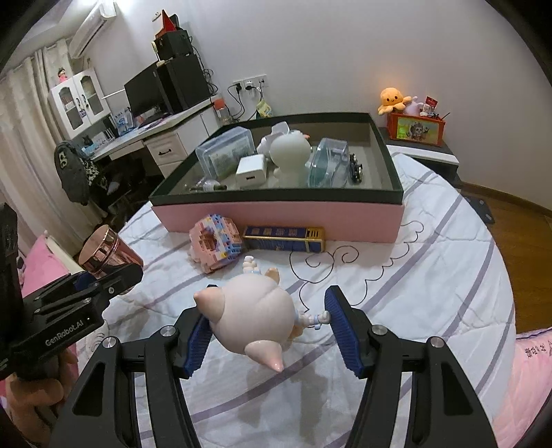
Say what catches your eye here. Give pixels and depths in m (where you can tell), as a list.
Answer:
- air conditioner [92,27]
- dark chair [76,172]
- low side table [428,151]: 0.814 m
- plain white wall [345,51]
- white glass-door cabinet [79,100]
- orange plush octopus [391,100]: 0.810 m

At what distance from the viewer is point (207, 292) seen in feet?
0.292

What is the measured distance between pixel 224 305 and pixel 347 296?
0.362 feet

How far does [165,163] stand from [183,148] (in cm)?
20.7

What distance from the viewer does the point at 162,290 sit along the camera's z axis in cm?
20.3

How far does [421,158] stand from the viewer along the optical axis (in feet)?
2.647

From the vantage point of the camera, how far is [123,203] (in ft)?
5.167

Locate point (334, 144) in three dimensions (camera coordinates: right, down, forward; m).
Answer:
(0.071, -0.106, 0.220)

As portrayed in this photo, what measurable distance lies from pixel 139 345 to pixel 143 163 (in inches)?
97.30

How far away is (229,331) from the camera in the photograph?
84 millimetres

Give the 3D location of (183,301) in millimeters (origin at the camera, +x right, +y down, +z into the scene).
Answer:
(-87, 64, 190)

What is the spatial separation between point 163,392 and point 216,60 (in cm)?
162.8

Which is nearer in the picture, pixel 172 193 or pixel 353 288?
pixel 353 288

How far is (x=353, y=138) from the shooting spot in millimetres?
320

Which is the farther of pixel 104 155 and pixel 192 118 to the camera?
pixel 104 155

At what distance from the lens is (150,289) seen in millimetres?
207

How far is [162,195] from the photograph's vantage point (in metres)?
0.225

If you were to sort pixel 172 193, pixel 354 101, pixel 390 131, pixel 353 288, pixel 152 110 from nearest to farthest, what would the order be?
pixel 353 288 → pixel 172 193 → pixel 390 131 → pixel 354 101 → pixel 152 110
